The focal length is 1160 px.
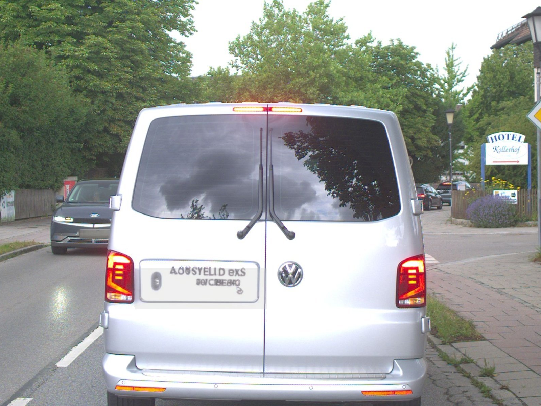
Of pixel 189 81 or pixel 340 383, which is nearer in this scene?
pixel 340 383

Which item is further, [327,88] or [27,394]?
[327,88]

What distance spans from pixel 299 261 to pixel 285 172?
1.56 feet

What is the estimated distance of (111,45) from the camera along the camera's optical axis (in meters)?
46.7

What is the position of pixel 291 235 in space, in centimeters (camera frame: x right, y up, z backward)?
(11, -17, -612)

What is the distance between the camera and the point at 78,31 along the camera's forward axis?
4714 centimetres

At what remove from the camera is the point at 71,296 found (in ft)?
50.3

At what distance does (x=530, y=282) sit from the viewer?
16.4 m

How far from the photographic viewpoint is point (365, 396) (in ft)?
19.9

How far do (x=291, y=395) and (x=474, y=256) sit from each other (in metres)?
17.1

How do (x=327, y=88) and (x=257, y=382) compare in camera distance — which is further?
(x=327, y=88)

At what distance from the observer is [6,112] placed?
34.8 m

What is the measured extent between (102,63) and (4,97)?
1252cm

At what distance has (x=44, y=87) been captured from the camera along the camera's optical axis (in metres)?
35.3

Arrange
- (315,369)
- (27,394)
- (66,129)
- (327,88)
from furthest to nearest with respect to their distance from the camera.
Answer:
(327,88) → (66,129) → (27,394) → (315,369)

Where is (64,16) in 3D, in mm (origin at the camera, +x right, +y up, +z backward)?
(-8306, 7457, -46449)

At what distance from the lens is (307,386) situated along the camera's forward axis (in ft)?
20.0

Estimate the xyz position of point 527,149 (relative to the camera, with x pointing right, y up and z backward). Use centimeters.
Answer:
(790, 163, -3577)

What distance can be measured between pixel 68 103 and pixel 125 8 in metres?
8.65

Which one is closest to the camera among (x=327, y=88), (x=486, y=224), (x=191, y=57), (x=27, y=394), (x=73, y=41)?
(x=27, y=394)

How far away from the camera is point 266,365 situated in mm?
6130

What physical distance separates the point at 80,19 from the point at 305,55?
109ft

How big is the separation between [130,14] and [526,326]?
38.9m
